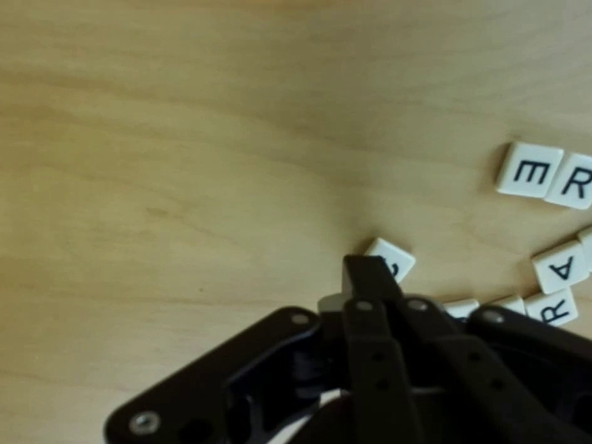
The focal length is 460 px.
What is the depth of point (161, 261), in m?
0.179
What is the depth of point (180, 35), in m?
0.141
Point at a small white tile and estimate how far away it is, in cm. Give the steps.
Pixel: (584, 172)
Endpoints: (566, 206), (591, 157)
Size in the image = sqrt((591 - 566)^2 + (206 - 157)^2) = 55 px
True size: about 1.9 cm
Depth = focal length * true size / size in the image = 460 * 1.9 / 55 = 15.9 cm
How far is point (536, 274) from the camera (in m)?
0.186
